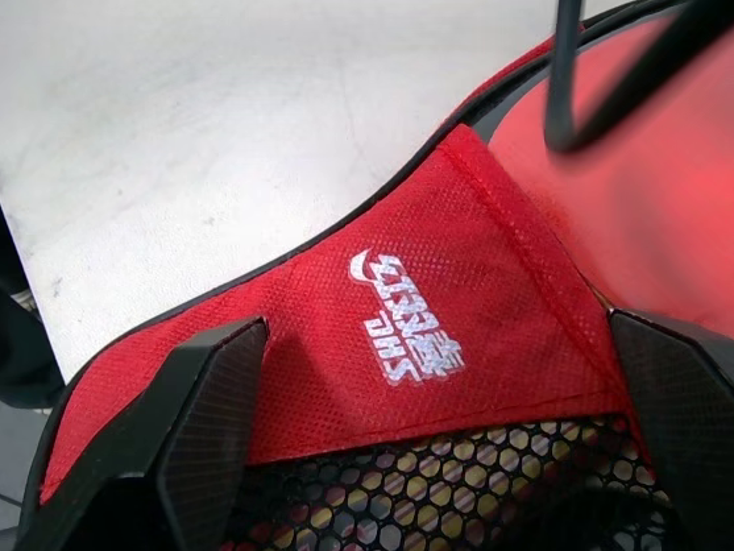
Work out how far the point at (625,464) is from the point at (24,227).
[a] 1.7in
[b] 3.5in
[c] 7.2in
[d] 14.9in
c
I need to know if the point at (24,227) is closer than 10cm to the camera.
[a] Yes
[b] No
b
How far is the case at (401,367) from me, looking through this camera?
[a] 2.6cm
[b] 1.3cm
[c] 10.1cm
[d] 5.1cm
c
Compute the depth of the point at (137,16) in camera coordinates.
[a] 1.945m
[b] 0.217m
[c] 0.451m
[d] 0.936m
b
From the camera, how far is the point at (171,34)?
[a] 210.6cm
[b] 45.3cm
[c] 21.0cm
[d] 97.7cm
c
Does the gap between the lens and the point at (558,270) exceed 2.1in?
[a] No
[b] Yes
b
